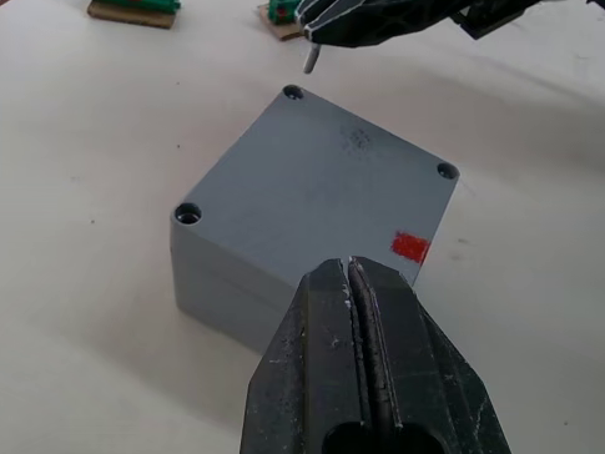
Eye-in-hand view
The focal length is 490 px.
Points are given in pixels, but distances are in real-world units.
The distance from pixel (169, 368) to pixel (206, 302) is three centimetres.
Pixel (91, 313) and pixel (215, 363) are five centimetres apart.
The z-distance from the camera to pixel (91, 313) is eighteen centimetres.
